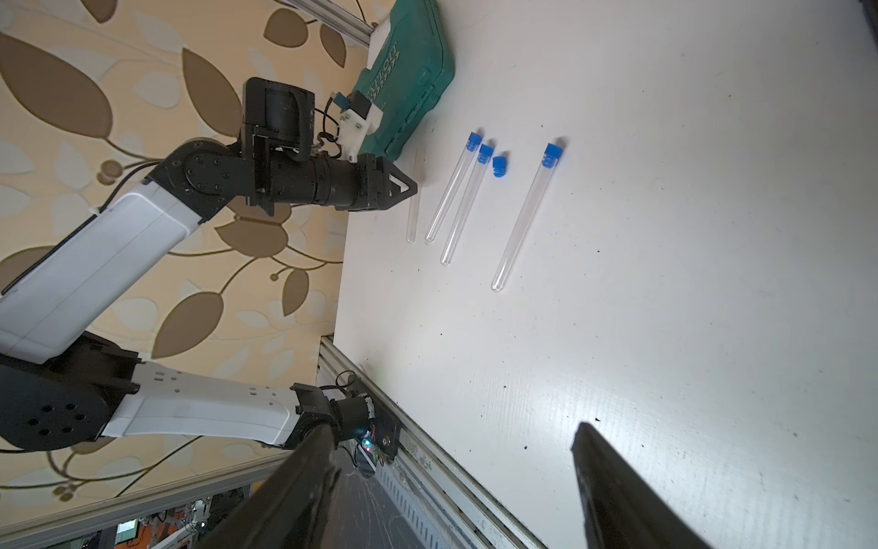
Query: State the position of the blue stopper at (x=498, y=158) relative to the fingertips of the gripper as x, y, z values in mm, with the camera axes being x right, y up, z backward.
Result: (62, 172, -272)
Query: I need the 3D location of the test tube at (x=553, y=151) in the camera's coordinate frame (x right, y up, z backward). What is it in mm?
Result: (108, 110, -311)
